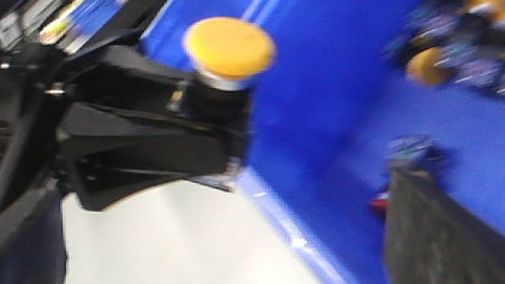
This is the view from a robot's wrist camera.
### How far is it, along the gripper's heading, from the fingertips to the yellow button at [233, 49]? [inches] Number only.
5.4

